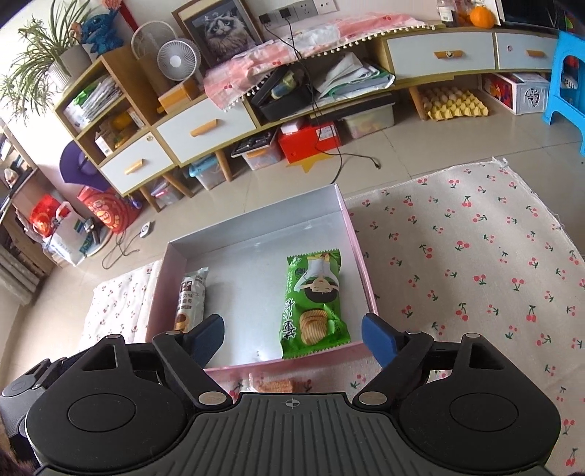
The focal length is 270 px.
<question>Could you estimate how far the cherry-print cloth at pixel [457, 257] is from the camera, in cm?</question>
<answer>25 cm</answer>
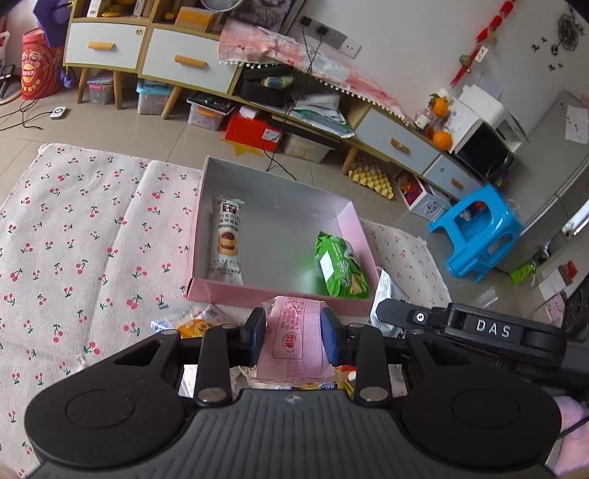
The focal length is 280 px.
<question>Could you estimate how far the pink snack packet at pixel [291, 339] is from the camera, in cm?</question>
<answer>13 cm</answer>
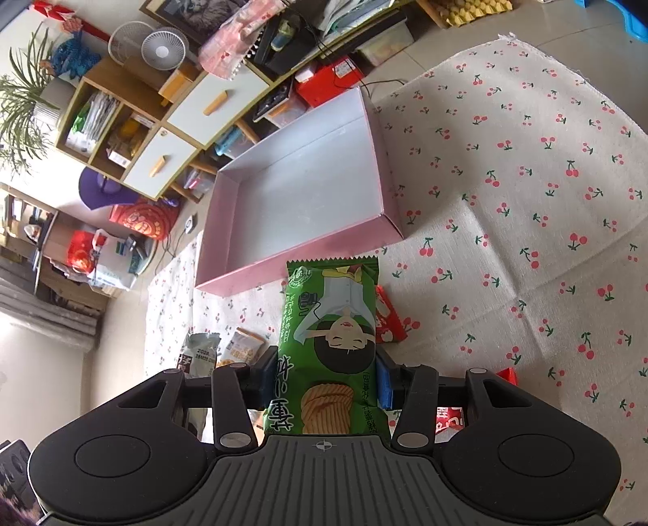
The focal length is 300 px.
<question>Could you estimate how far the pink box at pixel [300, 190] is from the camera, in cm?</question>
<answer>36 cm</answer>
